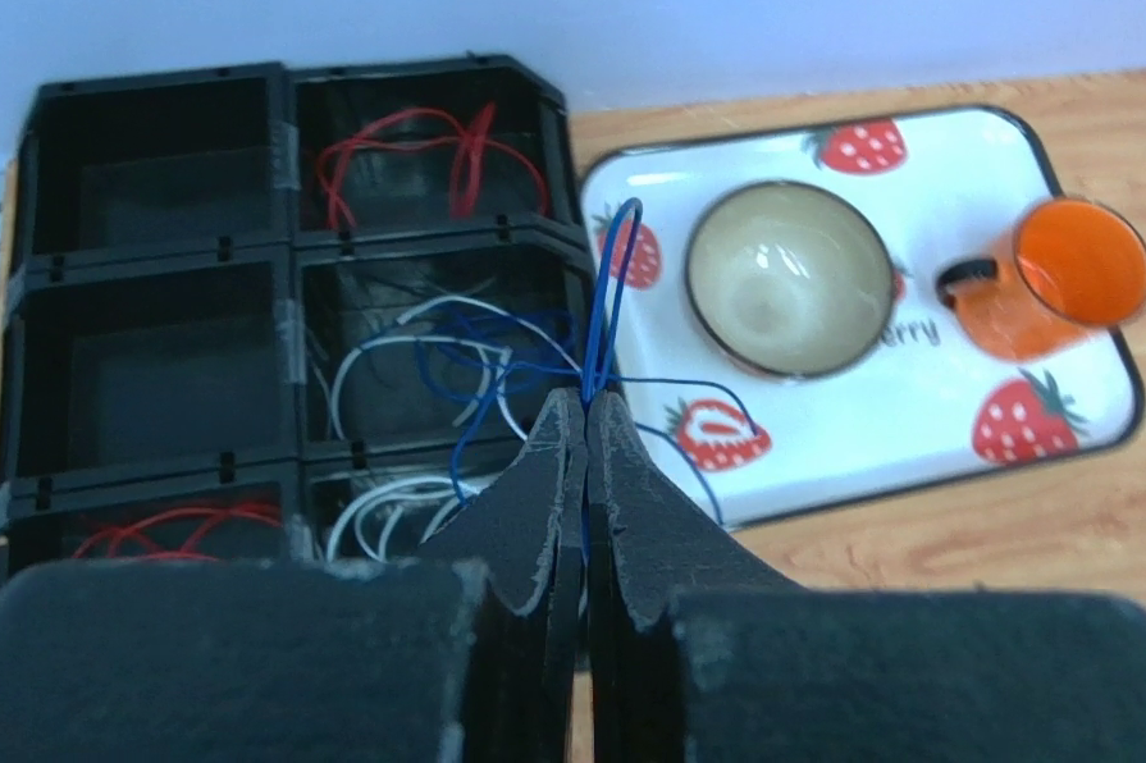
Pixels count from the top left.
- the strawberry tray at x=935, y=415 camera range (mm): 549
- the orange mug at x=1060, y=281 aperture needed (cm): 7.7
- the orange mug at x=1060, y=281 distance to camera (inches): 20.9
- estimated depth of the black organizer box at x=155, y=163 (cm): 55.9
